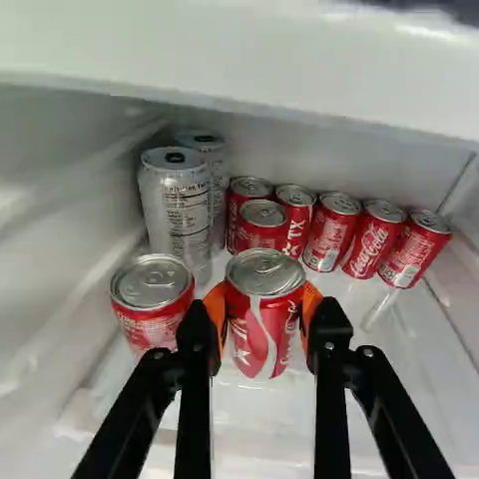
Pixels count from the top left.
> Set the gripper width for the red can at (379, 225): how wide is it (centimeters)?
Somewhere near 5 cm.
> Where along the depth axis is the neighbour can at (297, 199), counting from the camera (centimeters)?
30 cm, roughly.
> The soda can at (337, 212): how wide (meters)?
My estimate is 0.05 m.
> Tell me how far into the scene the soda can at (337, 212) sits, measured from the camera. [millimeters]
About 289 mm from the camera.
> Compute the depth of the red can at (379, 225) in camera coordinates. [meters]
Depth: 0.29 m.
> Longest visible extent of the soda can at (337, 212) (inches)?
Roughly 4 in at its longest.
